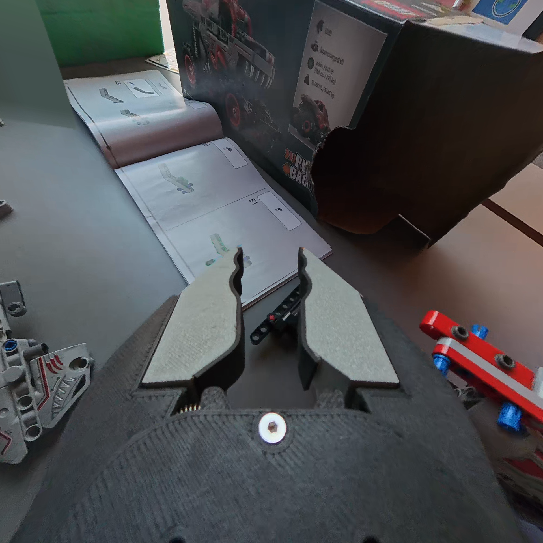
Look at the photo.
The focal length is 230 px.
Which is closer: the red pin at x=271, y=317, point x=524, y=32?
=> Depth-wise, of the red pin at x=271, y=317 and point x=524, y=32, the nearer is the red pin at x=271, y=317.
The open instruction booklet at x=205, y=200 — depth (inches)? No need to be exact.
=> The open instruction booklet at x=205, y=200 appears at a camera distance of 9 inches.
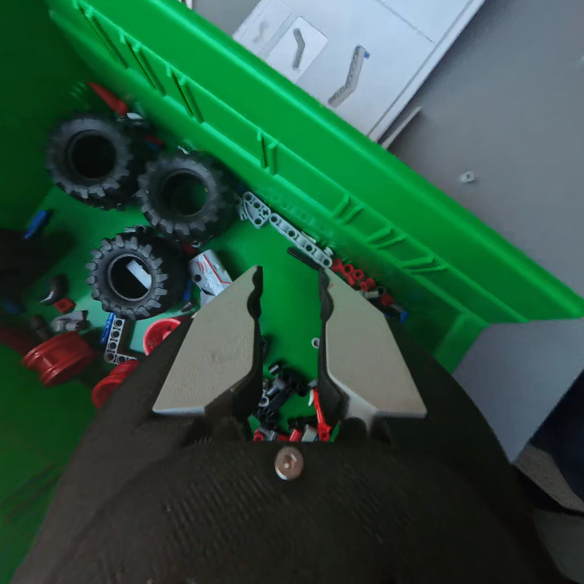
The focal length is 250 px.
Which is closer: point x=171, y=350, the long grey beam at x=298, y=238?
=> Depth-wise, of point x=171, y=350 and the long grey beam at x=298, y=238, the nearer is point x=171, y=350.
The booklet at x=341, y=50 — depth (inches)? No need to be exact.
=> The booklet at x=341, y=50 appears at a camera distance of 7 inches.
